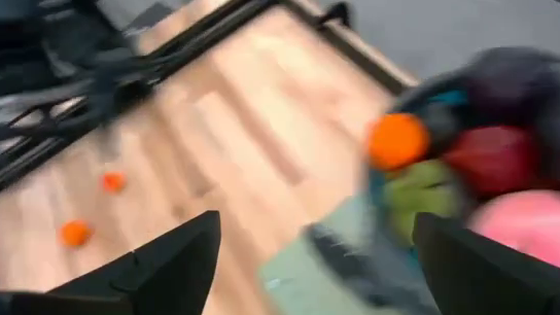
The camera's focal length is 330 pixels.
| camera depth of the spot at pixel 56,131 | 64.7 cm. |
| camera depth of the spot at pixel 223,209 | 52.4 cm. |
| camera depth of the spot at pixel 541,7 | 140.2 cm. |
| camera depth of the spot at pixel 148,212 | 55.6 cm. |
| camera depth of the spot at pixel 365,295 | 27.9 cm. |
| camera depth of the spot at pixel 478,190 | 22.2 cm. |
